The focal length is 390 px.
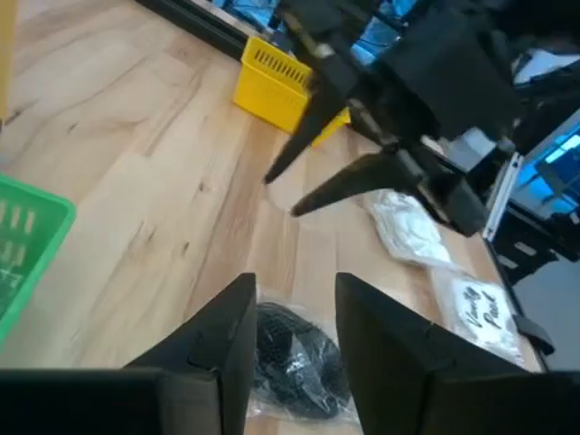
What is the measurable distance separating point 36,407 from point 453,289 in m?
0.433

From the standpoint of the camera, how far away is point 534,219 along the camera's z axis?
767mm

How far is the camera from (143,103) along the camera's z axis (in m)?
0.391

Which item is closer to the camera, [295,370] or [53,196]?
[53,196]

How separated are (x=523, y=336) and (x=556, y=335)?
2.460m

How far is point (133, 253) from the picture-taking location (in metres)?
0.264

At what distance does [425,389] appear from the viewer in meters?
0.061

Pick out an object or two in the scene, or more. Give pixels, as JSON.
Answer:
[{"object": "film-wrapped puck", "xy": [293, 351]}]

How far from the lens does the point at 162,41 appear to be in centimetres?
50.9

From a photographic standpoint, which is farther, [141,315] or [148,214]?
[148,214]

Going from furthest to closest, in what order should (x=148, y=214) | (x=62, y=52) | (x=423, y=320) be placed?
(x=62, y=52) > (x=148, y=214) > (x=423, y=320)

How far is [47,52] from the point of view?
1.192 feet

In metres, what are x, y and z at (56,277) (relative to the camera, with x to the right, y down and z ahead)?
(-0.139, 0.035, 0.222)

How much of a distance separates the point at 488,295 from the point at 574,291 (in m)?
3.401

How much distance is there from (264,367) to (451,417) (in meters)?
0.212

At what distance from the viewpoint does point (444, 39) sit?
0.195 m

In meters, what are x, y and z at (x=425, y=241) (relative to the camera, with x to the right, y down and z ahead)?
(0.153, 0.027, 0.453)

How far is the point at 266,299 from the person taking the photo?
0.301 metres
